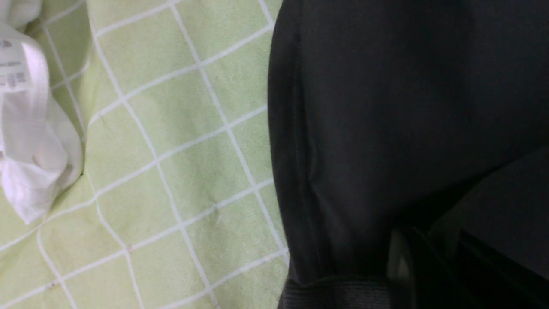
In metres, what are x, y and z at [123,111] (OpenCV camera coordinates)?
(-0.089, -0.028, 0.227)

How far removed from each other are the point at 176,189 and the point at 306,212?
78 millimetres

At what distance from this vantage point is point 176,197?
22.4cm

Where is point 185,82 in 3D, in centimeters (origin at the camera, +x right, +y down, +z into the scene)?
(-5.2, -4.4, 22.3)

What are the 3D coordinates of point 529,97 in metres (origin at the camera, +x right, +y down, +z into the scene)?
(0.112, -0.028, 0.173)

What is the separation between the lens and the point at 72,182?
23.8 cm

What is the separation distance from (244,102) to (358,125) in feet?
0.231

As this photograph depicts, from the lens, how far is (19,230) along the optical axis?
0.818ft

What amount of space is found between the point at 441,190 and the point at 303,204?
0.066 meters

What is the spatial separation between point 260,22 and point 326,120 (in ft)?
0.238

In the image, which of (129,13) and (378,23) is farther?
(129,13)

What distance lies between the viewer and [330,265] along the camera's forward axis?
19.6 cm

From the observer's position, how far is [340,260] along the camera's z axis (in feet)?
0.637

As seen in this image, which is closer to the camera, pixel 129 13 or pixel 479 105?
pixel 479 105

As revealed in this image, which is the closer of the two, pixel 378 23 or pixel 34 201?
pixel 378 23

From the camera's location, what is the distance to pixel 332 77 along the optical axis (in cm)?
18.5

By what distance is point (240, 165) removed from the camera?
222mm

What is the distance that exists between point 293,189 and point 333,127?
39 mm

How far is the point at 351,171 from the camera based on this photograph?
18.5cm

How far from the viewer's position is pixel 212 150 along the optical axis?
0.731 ft

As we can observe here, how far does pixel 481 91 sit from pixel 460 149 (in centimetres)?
2.8
